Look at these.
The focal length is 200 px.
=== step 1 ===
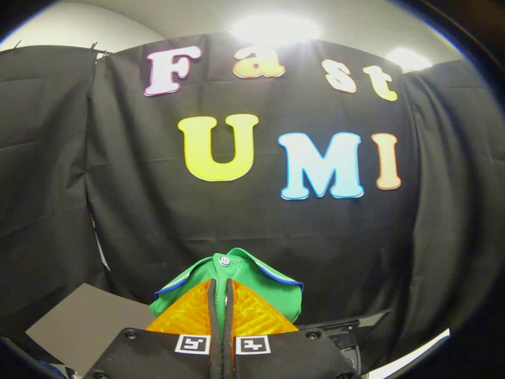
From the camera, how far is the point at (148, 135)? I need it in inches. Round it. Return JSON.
{"answer_in": 27}

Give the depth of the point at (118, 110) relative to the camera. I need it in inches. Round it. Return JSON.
{"answer_in": 25}

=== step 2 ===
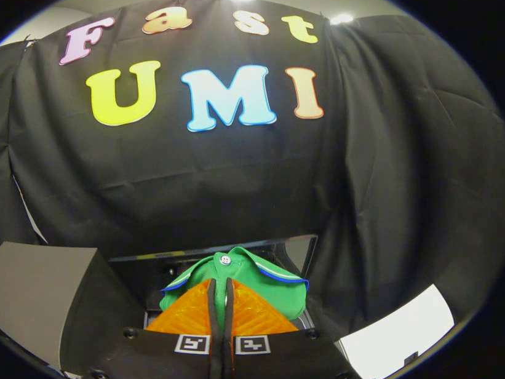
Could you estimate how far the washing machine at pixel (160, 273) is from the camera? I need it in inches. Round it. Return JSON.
{"answer_in": 11}

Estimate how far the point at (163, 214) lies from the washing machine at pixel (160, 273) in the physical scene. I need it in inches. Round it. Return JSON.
{"answer_in": 22}

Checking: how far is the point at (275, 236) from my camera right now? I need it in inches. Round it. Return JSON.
{"answer_in": 41}

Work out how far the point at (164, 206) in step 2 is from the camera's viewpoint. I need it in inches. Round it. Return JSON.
{"answer_in": 31}

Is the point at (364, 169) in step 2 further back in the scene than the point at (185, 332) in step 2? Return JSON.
{"answer": true}

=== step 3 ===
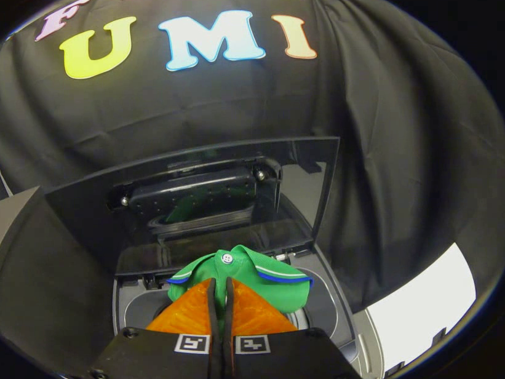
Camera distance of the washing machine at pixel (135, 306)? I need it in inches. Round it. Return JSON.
{"answer_in": 10}

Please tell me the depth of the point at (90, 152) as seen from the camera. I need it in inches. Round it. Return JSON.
{"answer_in": 22}

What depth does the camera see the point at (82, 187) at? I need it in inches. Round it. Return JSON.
{"answer_in": 6}

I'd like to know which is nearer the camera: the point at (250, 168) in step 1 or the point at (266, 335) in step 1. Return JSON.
{"answer": "point at (266, 335) in step 1"}

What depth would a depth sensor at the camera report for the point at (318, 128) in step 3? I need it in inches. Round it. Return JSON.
{"answer_in": 35}

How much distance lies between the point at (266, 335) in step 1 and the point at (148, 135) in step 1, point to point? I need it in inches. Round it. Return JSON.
{"answer_in": 32}

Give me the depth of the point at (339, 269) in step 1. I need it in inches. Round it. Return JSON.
{"answer_in": 33}

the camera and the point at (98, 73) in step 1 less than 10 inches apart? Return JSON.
{"answer": false}

